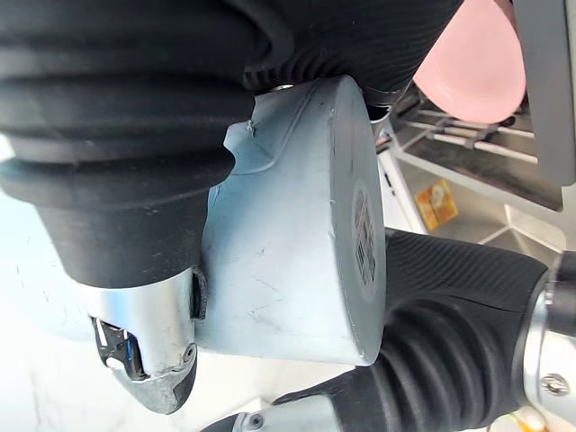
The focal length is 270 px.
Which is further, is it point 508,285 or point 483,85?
point 483,85

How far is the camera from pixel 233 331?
71 mm

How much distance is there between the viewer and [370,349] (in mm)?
78

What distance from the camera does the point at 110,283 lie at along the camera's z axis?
0.199ft

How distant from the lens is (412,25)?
63 mm

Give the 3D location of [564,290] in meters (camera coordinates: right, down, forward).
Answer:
(0.132, 0.029, 0.125)

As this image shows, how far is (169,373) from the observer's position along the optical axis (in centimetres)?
7.1

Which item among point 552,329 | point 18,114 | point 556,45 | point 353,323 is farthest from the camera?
point 556,45

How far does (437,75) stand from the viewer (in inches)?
16.29

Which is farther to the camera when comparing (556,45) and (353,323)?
(556,45)

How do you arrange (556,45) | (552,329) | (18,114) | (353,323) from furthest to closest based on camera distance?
1. (556,45)
2. (552,329)
3. (353,323)
4. (18,114)

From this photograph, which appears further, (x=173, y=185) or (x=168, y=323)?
(x=168, y=323)

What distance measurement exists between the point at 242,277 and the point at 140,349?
3.0cm

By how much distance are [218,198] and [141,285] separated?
26 mm

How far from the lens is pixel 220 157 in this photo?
2.01 inches

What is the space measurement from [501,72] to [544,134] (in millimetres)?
120

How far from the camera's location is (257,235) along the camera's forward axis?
0.063m

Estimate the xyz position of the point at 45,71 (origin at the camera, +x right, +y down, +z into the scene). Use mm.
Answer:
(-35, -23, 40)

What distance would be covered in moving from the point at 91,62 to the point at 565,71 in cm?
29.7

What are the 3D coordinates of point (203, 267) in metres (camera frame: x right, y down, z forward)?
(-0.019, 0.010, 0.068)

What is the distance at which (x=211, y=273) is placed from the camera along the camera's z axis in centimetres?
6.7

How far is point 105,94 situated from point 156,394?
7.3 centimetres
